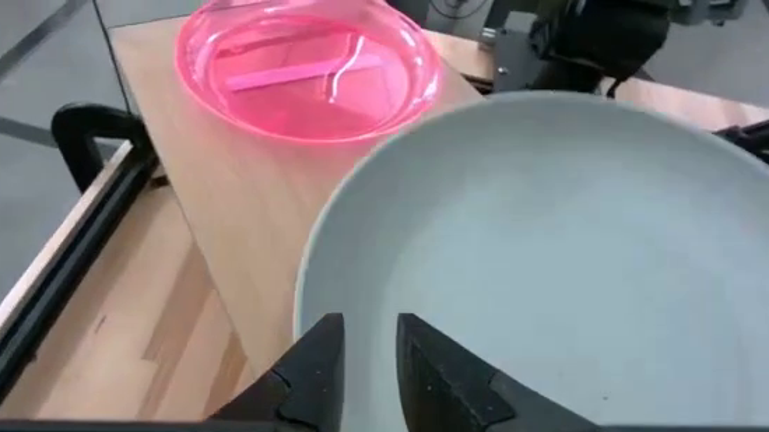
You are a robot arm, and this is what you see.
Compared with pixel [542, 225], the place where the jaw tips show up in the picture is lower.
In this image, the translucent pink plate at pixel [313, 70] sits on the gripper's left.
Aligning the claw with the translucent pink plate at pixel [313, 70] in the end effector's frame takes 23 millimetres to the left and 67 millimetres up.
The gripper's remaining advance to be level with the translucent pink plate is 201 millimetres.
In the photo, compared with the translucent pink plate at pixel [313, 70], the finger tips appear lower.
